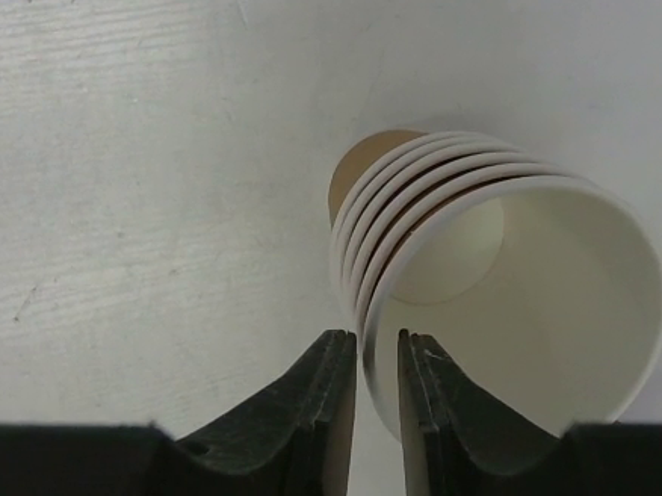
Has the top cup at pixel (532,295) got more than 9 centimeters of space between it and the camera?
Yes
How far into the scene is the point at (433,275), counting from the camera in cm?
Approximately 23.2 centimeters.
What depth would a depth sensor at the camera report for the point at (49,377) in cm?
Somewhere near 30.6 centimeters.
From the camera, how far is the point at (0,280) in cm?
The depth is 28.5 centimeters.
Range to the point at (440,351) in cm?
The point at (440,351) sits about 11.6 centimeters away.
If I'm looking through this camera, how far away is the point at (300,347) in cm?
32.4 centimeters from the camera.
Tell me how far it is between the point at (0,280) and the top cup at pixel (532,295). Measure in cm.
~23.7 centimeters
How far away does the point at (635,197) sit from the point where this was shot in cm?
The point at (635,197) sits about 32.6 centimeters away.
